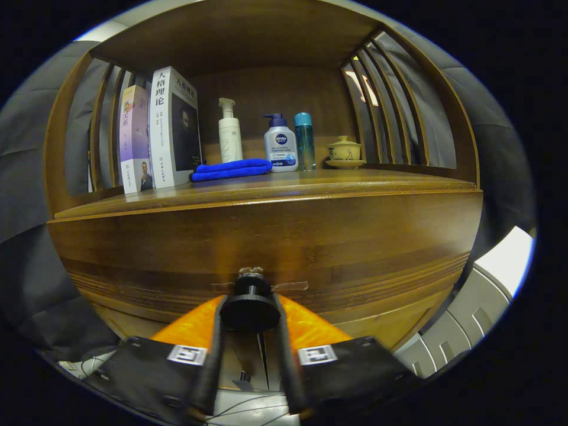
What's the as-the-crow-flies distance from the drawer knob at 250,305 to the spot at 222,135? Roughly is fine.
Answer:
about 352 millimeters
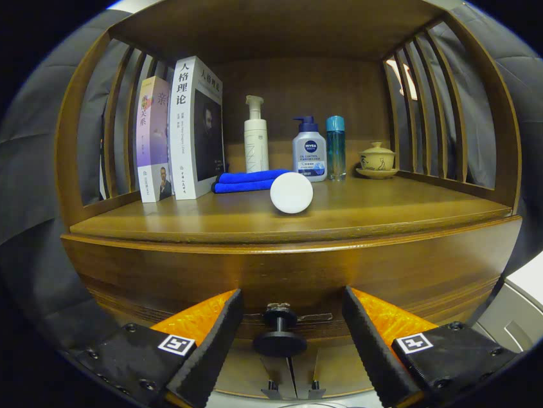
What's the as-the-crow-flies distance from the saucer at 377,174 to the spot at 213,109? Roughly is fine.
Answer:
about 346 millimeters
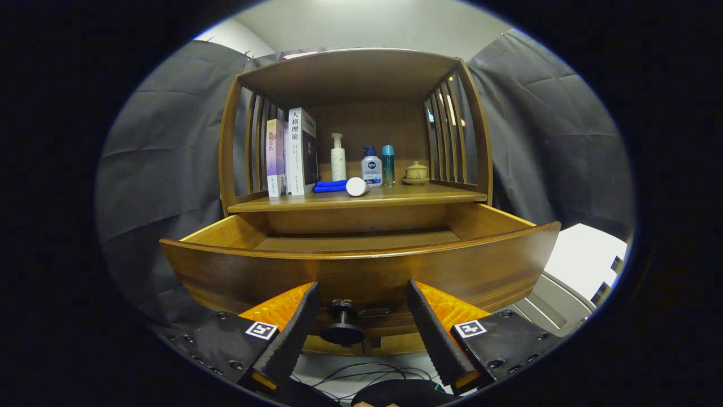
What's the as-the-crow-flies distance from the countertop at 395,198 to the blue-capped bottle at 370,168? Roughly is fine.
Answer:
about 245 millimeters
